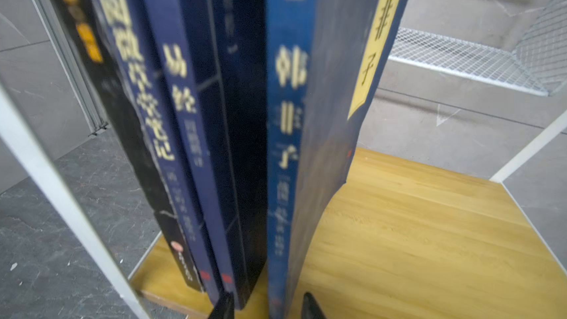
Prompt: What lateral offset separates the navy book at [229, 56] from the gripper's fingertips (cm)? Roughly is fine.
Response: left: 1cm

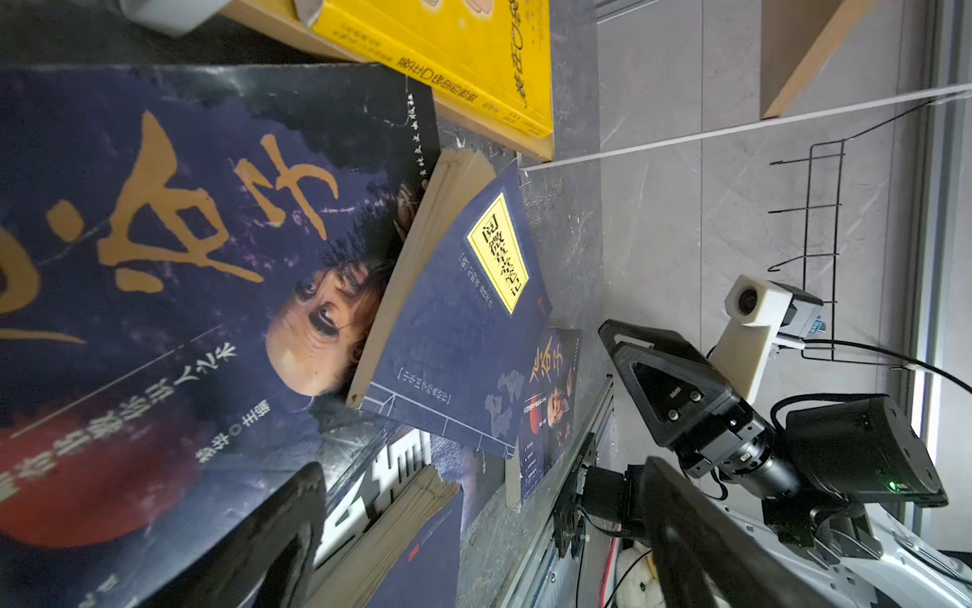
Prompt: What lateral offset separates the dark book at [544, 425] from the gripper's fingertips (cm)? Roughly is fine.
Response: right: 6cm

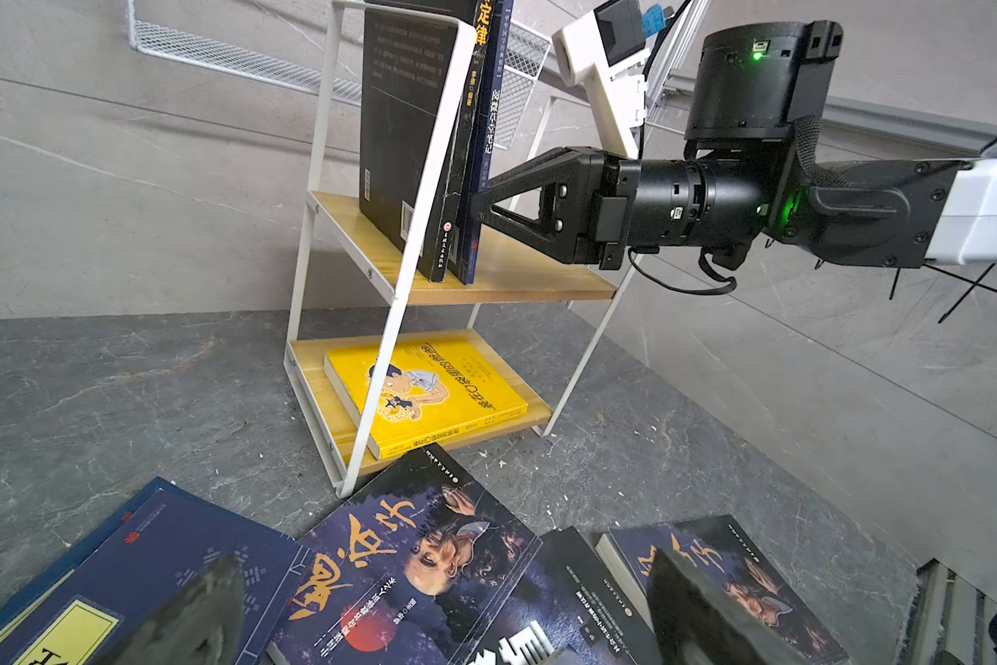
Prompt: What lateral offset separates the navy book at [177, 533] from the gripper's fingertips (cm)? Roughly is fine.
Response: left: 19cm

